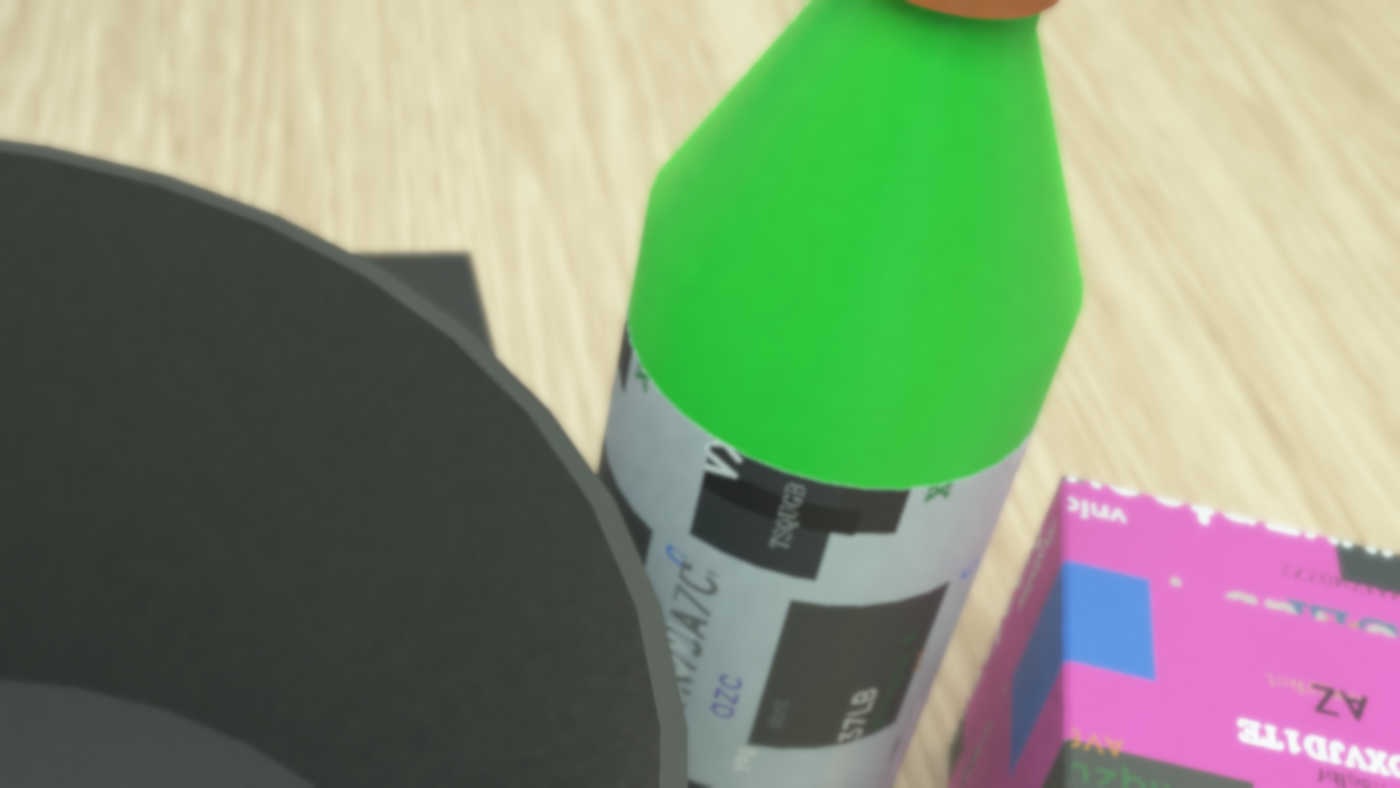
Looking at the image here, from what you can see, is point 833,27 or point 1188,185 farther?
point 1188,185

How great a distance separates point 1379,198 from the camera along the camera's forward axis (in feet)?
1.755

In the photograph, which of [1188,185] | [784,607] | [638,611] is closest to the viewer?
[638,611]

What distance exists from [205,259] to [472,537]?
2.17 inches

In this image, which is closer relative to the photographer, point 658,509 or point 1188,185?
point 658,509

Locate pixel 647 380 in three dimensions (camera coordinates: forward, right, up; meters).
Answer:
(0.239, -0.007, 0.002)

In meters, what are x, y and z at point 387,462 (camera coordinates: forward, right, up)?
(0.250, -0.045, -0.010)

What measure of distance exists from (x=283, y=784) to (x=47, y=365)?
0.281 feet

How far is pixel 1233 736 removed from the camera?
256 millimetres

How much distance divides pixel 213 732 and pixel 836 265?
0.159 m

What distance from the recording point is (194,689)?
30.5 cm

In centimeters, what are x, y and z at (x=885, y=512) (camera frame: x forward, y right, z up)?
(23.3, 2.5, -1.6)

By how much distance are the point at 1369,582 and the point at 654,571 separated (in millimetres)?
121

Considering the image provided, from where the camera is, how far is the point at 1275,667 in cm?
26.8

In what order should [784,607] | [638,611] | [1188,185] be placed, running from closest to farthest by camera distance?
[638,611]
[784,607]
[1188,185]

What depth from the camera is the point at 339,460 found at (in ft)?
0.844

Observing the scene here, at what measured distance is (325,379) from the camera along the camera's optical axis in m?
0.250

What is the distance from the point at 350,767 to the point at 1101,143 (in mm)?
329

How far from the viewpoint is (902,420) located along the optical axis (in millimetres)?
222

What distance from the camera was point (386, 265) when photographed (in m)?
0.425

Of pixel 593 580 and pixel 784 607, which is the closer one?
pixel 593 580

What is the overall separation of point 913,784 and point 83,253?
17.9cm

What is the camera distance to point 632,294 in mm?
244
